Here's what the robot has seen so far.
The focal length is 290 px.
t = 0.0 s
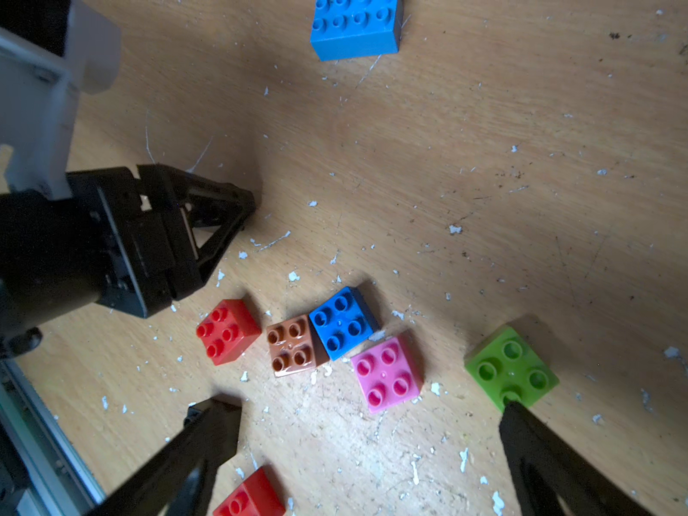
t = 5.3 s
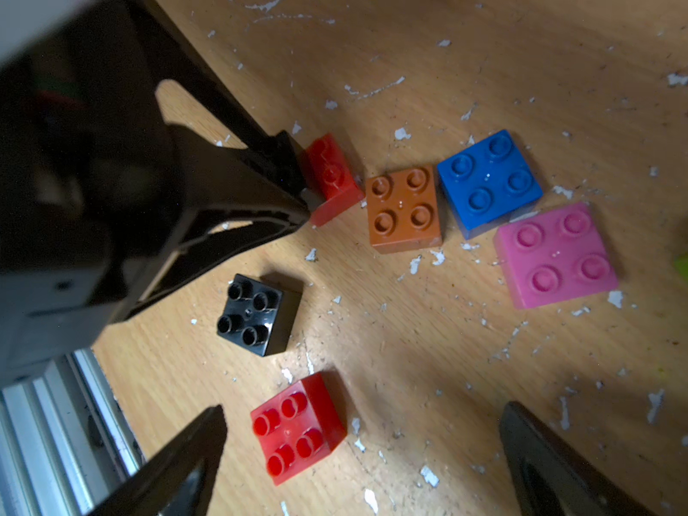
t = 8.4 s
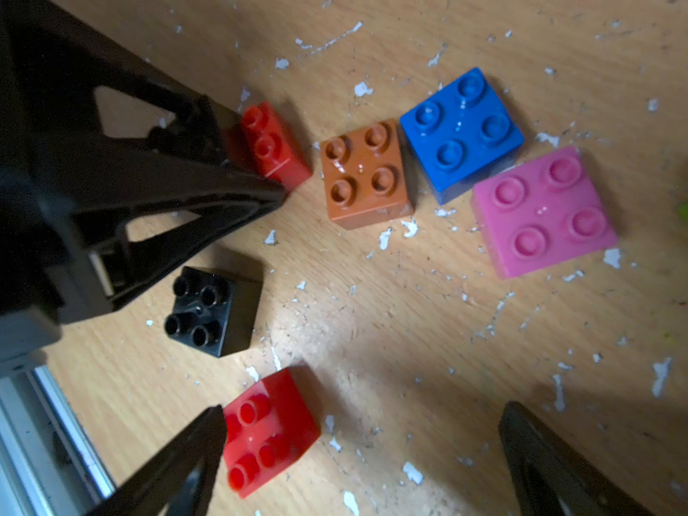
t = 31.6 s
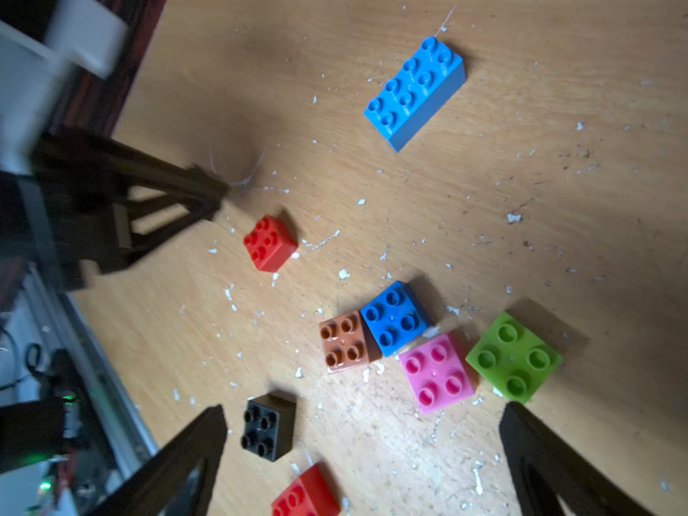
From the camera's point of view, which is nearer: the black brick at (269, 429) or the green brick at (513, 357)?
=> The green brick
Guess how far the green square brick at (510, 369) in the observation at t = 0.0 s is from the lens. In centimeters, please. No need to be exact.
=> ~14 cm
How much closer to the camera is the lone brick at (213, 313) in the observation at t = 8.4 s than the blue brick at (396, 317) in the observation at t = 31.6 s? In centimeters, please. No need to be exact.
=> 5 cm
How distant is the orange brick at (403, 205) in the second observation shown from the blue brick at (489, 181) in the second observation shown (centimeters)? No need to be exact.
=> ~4 cm
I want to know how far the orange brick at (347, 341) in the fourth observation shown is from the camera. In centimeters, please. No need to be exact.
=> ~19 cm
